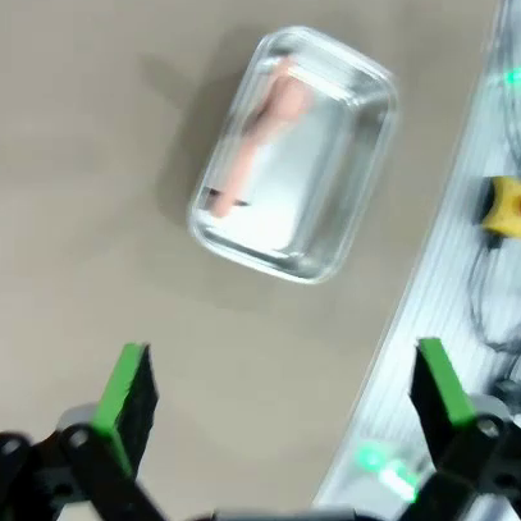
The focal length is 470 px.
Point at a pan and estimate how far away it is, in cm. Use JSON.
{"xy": [293, 152], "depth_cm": 41.3}
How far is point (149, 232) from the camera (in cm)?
37.7
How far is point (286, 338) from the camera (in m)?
0.427
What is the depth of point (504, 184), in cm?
63.2
